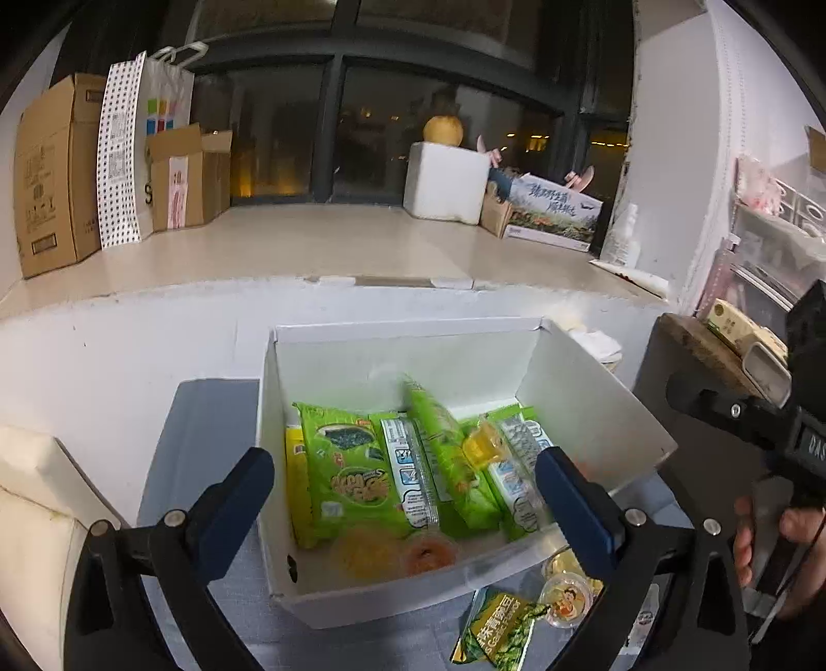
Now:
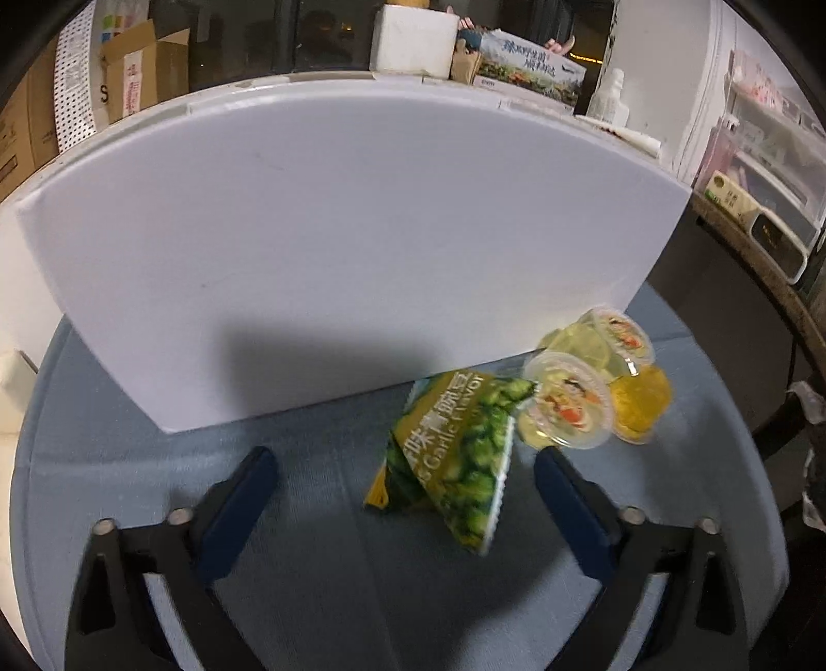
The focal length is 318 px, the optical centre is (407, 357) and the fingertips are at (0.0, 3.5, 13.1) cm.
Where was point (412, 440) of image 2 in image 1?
[481, 633]
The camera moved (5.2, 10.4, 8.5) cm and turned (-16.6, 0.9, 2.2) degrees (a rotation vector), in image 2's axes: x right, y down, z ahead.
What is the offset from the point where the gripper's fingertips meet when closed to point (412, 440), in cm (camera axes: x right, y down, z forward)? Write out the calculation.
Match in image 1: (481, 633)
Lens distortion: too large to triangulate
Depth by eye ≈ 11.1 cm
Right of the camera = (x − centre x) × depth ÷ focal length = (412 − 407) × 11.1 ÷ 318 = 0.2 cm
Down from the camera = (y − centre y) × depth ÷ focal length = (440 − 357) × 11.1 ÷ 318 = 2.9 cm
From the fingertips = (right, down, depth) − fingertips = (0.2, 2.9, 11.1) − (0.0, 3.5, 13.1) = (0.2, -0.6, -2.0) cm
Between the fingers? yes
